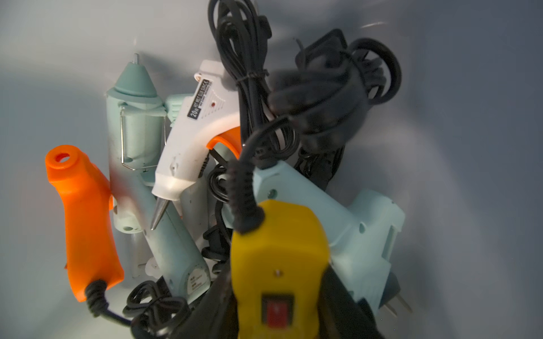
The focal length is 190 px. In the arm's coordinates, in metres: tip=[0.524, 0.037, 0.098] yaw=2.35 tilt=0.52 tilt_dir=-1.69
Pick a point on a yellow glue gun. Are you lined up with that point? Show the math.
Yellow glue gun: pixel (278, 252)
Going straight down, the gripper lands at: (280, 273)
Error right in the image ≈ 0.008 m
Error up in the image ≈ 0.025 m
Image right, in the arm's axes = (cos(yaw), sin(yaw)) = (cos(2.35), sin(2.35)) = (-0.703, 0.711)
Image up, in the arm's axes = (-sin(yaw), cos(yaw)) = (-0.711, -0.703)
Move = error right · image right + error up · image up = 0.008 · (-0.703, 0.711) + 0.025 · (-0.711, -0.703) = (-0.023, -0.012) m
Target = tip + move = (0.524, 0.037) + (-0.023, -0.012) = (0.501, 0.025) m
Length of the move = √((-0.023)² + (-0.012)²) = 0.026 m
Lined up (within 0.02 m)? 0.026 ≥ 0.02, so no
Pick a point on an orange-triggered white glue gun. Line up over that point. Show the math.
Orange-triggered white glue gun: pixel (200, 123)
Going straight down, the gripper lands at: (280, 273)
Error right in the image ≈ -0.060 m
Error up in the image ≈ 0.073 m
Image right, in the arm's axes = (cos(yaw), sin(yaw)) = (cos(2.35), sin(2.35)) = (-0.703, 0.711)
Image up, in the arm's axes = (-sin(yaw), cos(yaw)) = (-0.711, -0.703)
Move = error right · image right + error up · image up = -0.060 · (-0.703, 0.711) + 0.073 · (-0.711, -0.703) = (-0.010, -0.094) m
Target = tip + move = (0.524, 0.037) + (-0.010, -0.094) = (0.514, -0.057) m
Length of the move = √((-0.010)² + (-0.094)²) = 0.095 m
Lined up before moving (within 0.02 m)? 0.095 ≥ 0.02, so no
